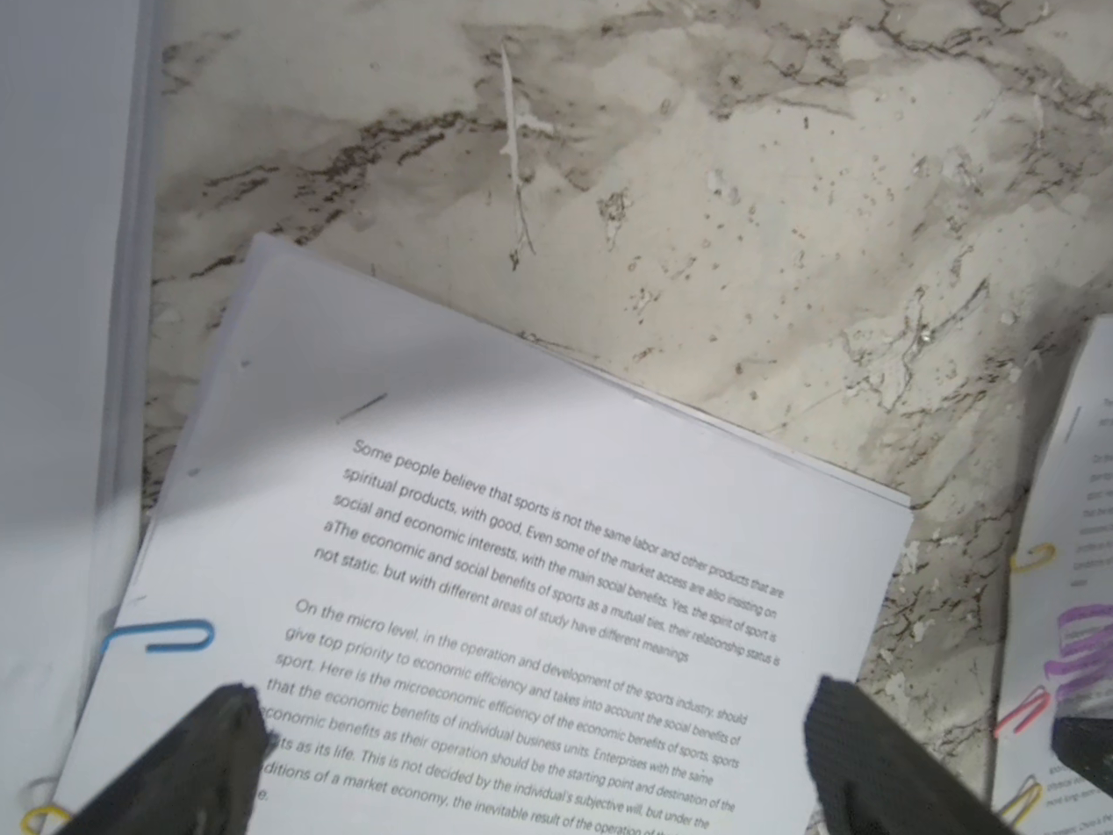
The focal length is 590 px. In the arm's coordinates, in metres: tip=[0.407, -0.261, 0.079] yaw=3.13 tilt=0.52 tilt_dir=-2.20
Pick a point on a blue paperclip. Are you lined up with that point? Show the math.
Blue paperclip: pixel (165, 636)
Going straight down, the gripper lands at: (447, 574)
Gap right in the image ~ -0.065 m
Gap up in the image ~ -0.007 m
Image right, in the arm's axes = (cos(yaw), sin(yaw)) = (cos(3.13), sin(3.13)) = (-1.000, 0.012)
Image up, in the arm's axes = (-sin(yaw), cos(yaw)) = (-0.012, -1.000)
Move = gap right * image right + gap up * image up = -0.065 * (-1.000, 0.012) + (-0.007) * (-0.012, -1.000) = (0.065, 0.006) m
Goal = tip + move = (0.407, -0.261) + (0.065, 0.006) = (0.472, -0.255) m
Distance to move = sqrt(0.065**2 + 0.006**2) = 0.065 m
Lined up (within 0.02 m)? 0.065 >= 0.02, so no
